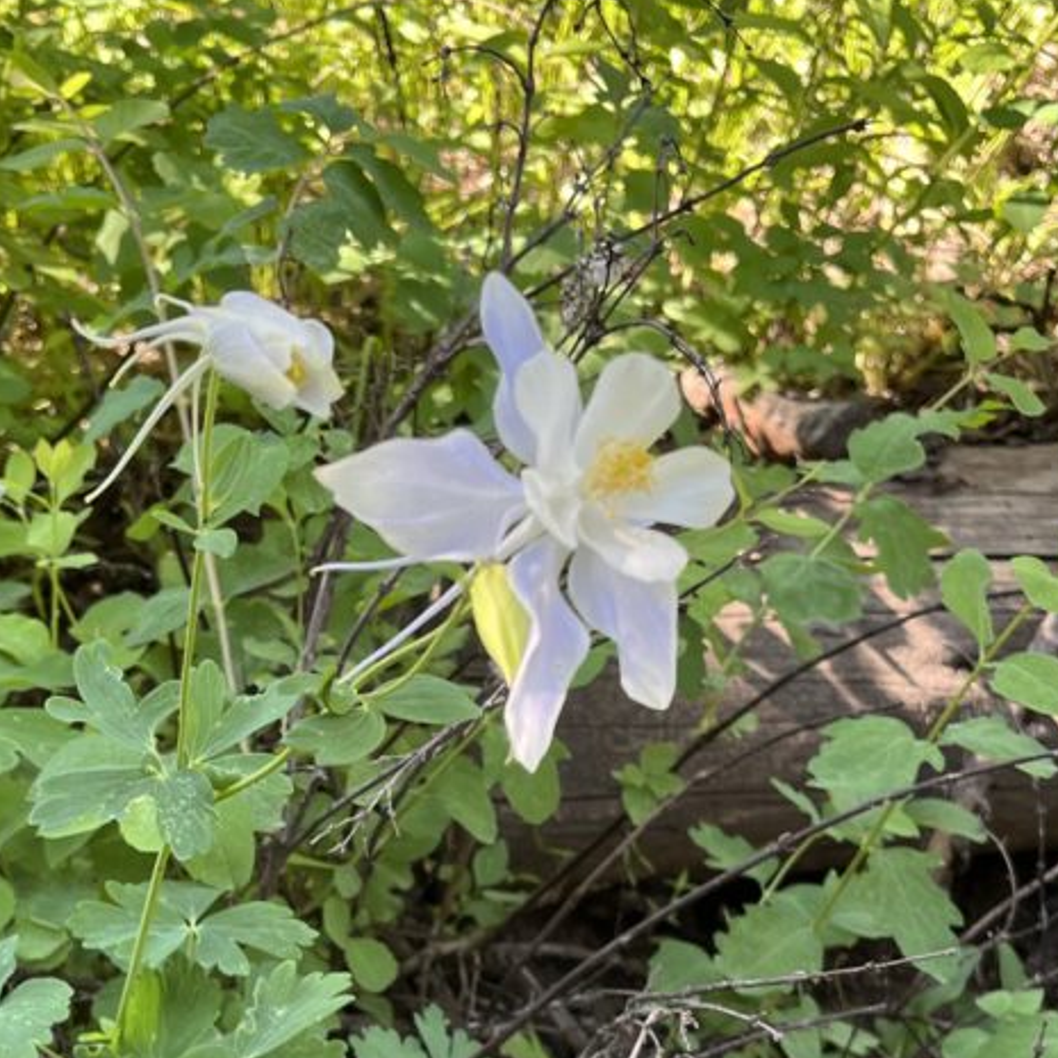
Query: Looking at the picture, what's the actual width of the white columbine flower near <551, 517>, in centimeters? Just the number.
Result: 7.2
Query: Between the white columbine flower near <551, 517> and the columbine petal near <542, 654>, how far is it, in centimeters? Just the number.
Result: 2.2
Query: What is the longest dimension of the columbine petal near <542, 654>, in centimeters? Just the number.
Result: 3.6
